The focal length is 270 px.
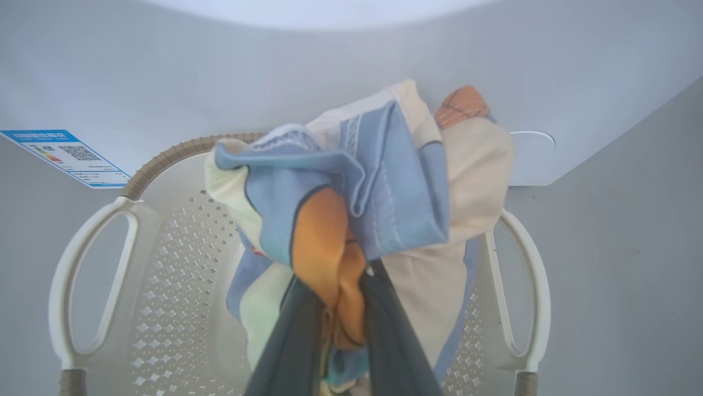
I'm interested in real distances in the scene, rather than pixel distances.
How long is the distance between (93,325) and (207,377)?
14.4cm

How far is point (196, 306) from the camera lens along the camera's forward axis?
0.835 feet

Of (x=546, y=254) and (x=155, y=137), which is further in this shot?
(x=546, y=254)

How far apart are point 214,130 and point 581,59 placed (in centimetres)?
24.0

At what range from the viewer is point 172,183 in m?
0.201

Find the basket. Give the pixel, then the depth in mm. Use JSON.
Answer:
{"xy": [165, 157], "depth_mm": 190}

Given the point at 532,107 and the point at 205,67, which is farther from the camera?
the point at 532,107

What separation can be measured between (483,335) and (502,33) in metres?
0.188

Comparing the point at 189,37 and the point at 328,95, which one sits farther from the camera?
the point at 328,95

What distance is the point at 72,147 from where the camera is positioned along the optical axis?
203 millimetres

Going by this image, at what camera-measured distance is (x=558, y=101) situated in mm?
185

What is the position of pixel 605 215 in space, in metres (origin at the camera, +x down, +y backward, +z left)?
(0.026, -0.311, -0.301)

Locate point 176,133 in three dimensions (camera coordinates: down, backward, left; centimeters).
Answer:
(-4.3, -19.7, 12.9)

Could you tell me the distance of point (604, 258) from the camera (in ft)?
0.952

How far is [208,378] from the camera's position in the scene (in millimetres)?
236

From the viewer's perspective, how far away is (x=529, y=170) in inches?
11.30

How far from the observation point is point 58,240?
11.82 inches

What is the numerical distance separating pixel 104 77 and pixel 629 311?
481 mm
